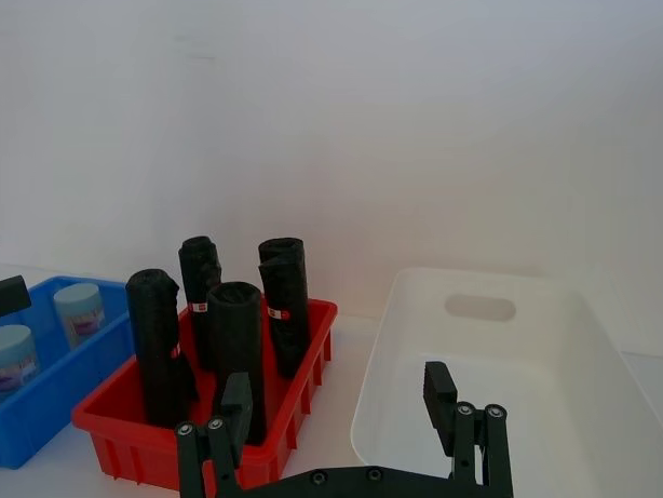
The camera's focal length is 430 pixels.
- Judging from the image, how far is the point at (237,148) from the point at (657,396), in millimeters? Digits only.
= 581
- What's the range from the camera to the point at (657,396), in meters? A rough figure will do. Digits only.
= 0.47
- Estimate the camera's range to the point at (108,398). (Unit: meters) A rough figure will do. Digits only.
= 0.38
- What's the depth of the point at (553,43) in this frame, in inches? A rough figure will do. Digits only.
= 17
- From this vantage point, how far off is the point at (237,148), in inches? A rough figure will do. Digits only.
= 23
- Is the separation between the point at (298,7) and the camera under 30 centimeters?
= Nope
